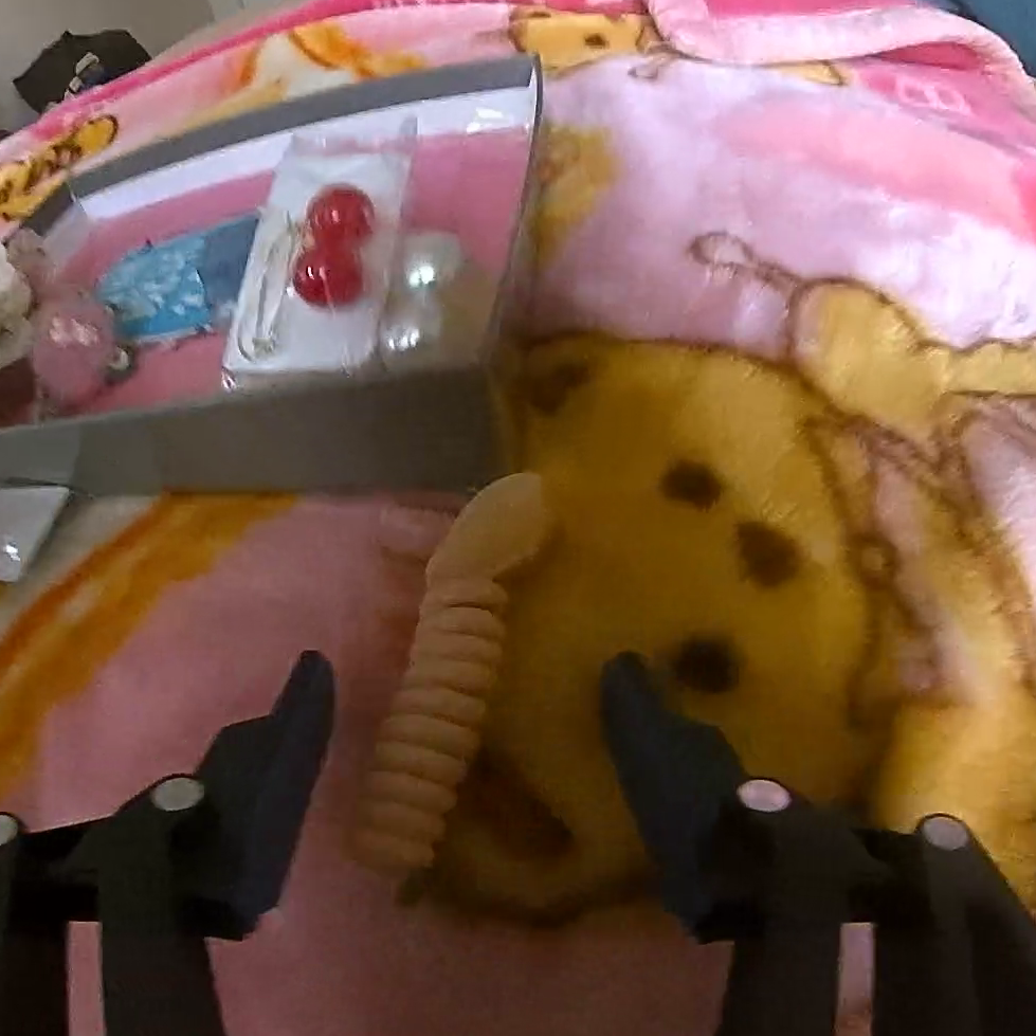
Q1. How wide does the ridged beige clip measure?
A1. 1.7 centimetres

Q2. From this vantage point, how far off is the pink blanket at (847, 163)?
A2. 19.5 centimetres

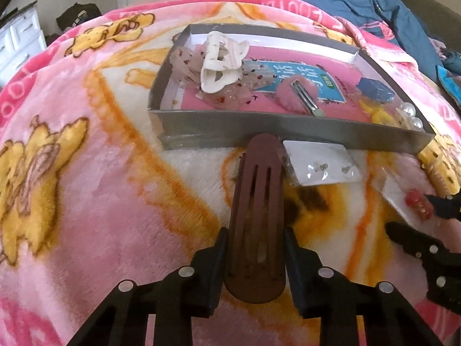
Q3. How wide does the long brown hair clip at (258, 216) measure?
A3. 3.2 centimetres

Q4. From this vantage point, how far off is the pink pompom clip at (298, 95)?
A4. 16.9 centimetres

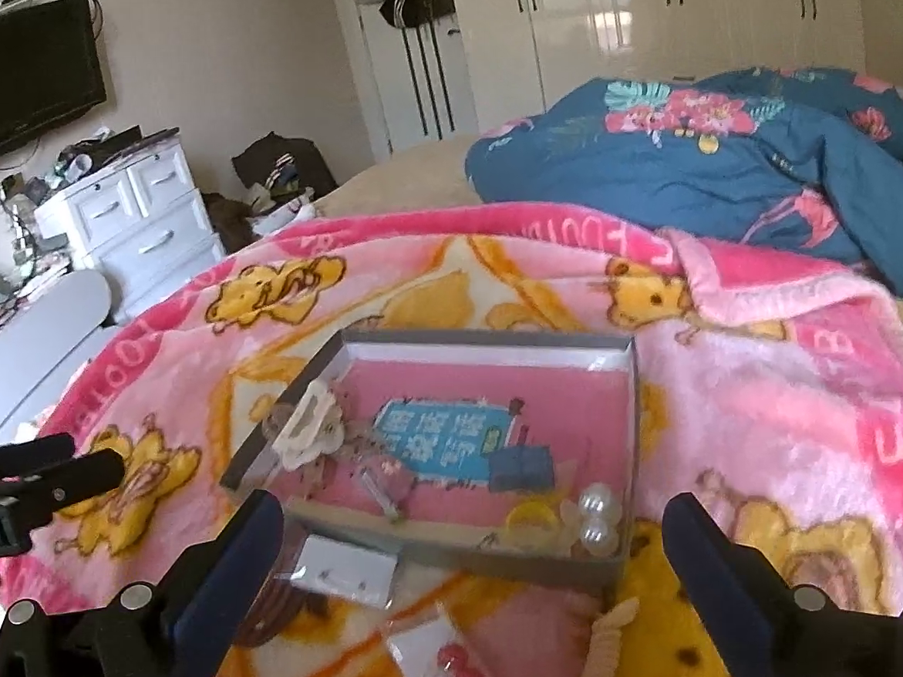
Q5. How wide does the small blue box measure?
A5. 4.3 centimetres

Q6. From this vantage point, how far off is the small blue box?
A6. 30.0 centimetres

